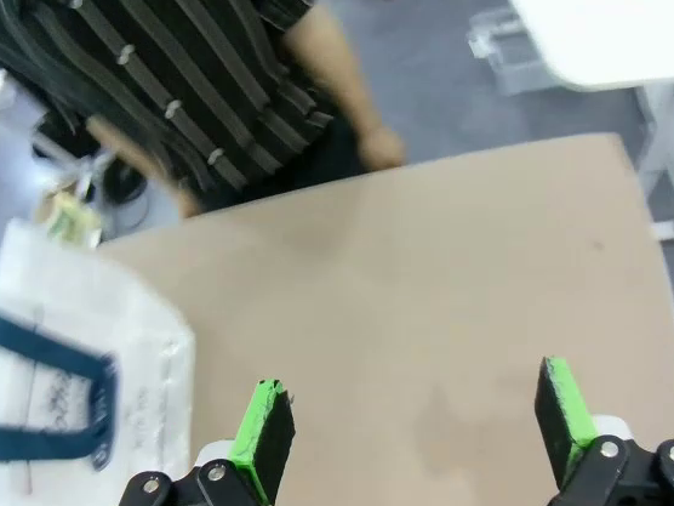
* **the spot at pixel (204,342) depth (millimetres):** 543
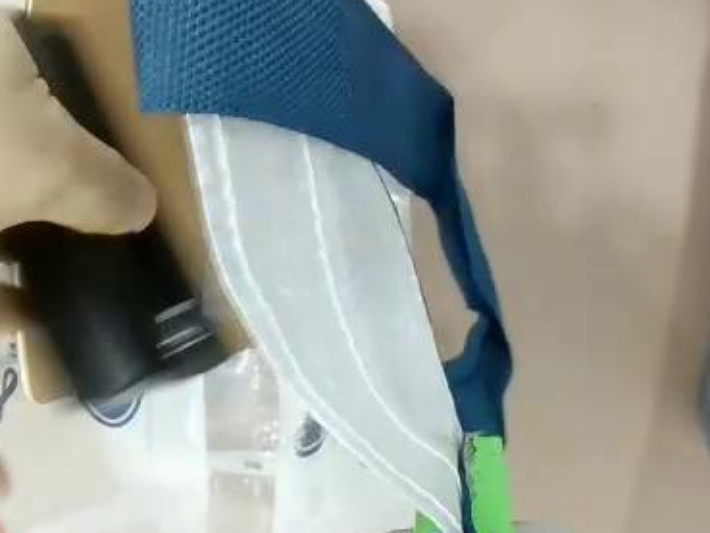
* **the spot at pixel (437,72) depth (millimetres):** 335
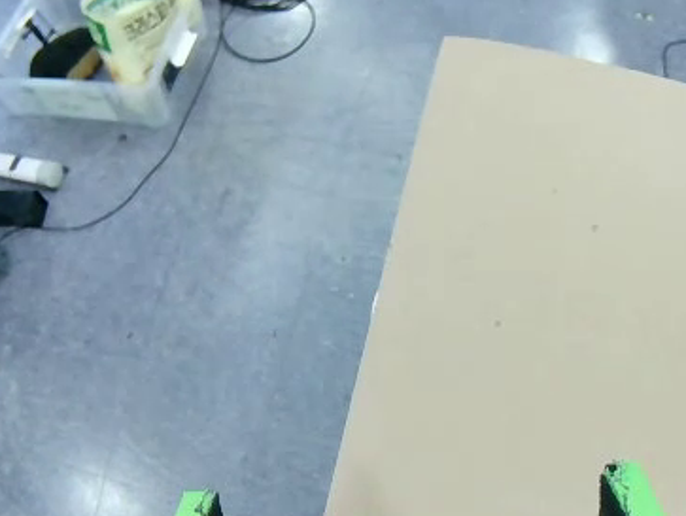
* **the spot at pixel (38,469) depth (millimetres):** 1377
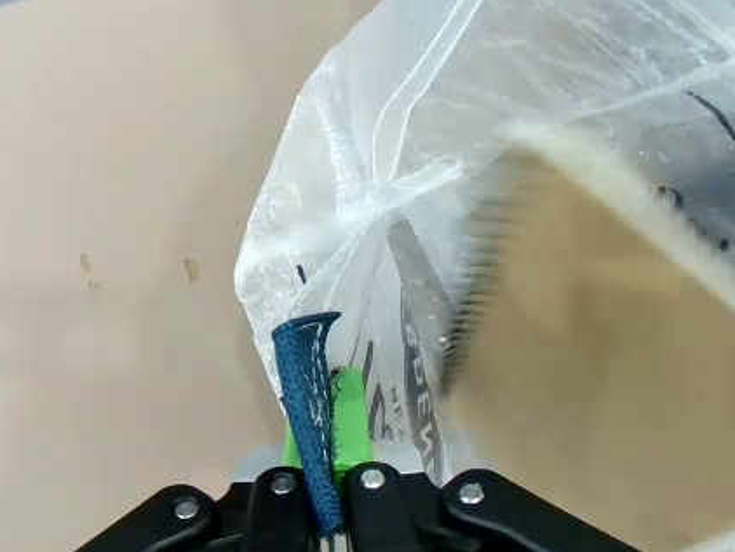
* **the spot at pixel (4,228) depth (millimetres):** 311
